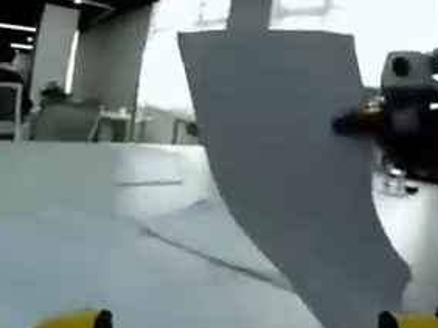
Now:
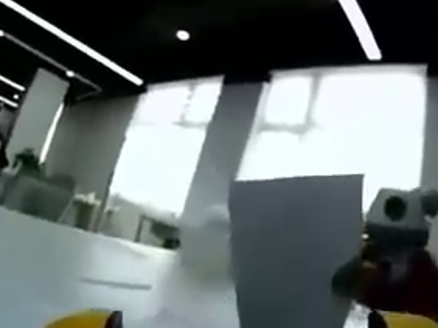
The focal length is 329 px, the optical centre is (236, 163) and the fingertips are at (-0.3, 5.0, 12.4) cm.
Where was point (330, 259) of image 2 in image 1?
[325, 108]
